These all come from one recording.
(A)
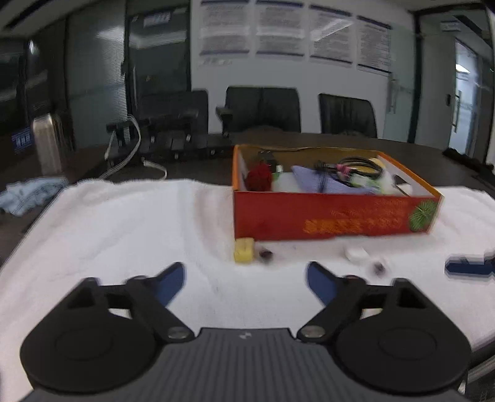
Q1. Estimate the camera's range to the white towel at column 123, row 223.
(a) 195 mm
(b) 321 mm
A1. b

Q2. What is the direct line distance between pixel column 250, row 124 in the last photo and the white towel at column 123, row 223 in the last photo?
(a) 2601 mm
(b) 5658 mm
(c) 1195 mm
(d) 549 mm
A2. c

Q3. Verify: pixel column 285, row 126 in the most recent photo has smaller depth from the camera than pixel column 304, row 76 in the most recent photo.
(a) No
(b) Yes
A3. b

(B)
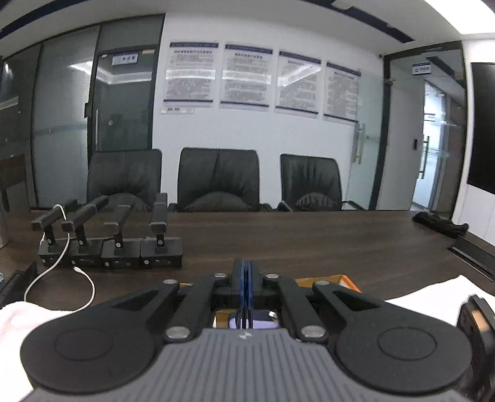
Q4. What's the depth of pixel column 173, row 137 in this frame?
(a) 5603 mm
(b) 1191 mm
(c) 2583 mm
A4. c

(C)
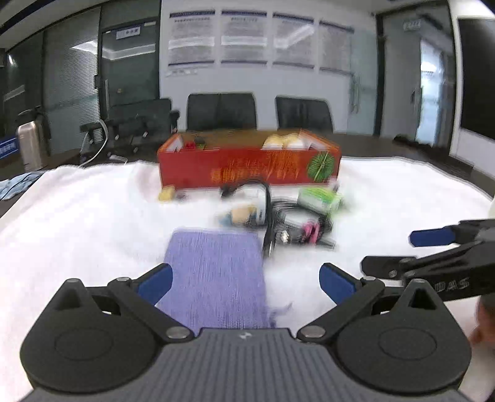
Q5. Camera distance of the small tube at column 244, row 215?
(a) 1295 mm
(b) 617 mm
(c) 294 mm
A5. c

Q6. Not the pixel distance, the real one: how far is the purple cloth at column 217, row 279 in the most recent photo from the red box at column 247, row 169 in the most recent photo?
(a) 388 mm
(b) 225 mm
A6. b

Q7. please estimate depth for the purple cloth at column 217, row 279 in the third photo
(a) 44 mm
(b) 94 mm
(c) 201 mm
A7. c

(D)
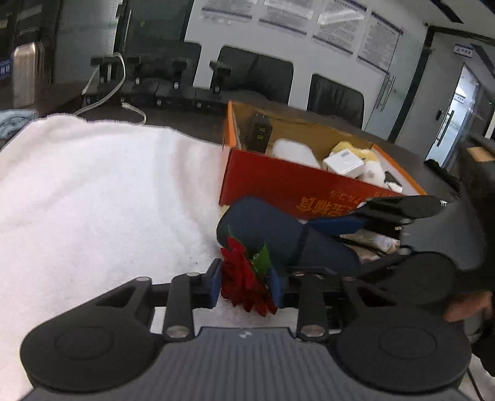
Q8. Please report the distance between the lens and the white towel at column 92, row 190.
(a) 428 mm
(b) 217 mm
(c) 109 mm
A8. b

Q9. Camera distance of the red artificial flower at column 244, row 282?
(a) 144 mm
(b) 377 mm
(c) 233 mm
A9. a

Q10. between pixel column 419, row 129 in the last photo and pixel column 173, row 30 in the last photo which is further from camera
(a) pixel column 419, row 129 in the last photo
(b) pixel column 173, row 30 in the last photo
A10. a

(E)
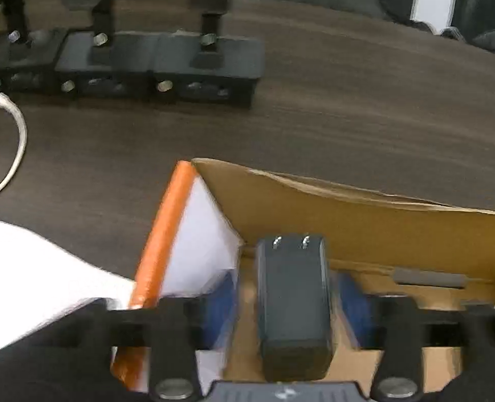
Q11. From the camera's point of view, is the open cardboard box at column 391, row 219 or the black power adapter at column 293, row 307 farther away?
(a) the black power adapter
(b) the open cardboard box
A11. b

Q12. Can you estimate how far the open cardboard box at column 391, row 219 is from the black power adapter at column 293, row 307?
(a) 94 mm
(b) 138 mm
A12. a

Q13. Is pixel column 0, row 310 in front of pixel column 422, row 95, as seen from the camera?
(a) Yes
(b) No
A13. a

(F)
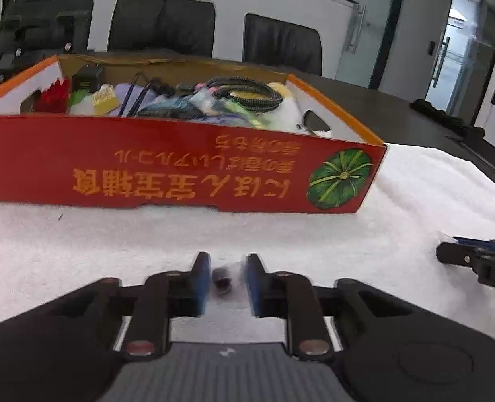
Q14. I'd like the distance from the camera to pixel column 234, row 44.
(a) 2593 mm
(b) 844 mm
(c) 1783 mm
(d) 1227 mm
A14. a

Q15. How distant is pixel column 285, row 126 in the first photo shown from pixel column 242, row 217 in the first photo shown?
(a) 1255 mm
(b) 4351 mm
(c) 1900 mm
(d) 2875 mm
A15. a

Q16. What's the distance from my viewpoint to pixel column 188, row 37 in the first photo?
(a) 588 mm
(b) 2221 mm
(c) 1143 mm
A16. b

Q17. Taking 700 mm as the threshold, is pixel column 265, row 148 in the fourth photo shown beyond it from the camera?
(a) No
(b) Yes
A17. a

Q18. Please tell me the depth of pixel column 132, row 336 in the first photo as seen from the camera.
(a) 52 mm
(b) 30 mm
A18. a

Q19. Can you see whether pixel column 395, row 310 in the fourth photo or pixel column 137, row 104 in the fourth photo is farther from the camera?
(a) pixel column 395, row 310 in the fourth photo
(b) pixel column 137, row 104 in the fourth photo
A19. b

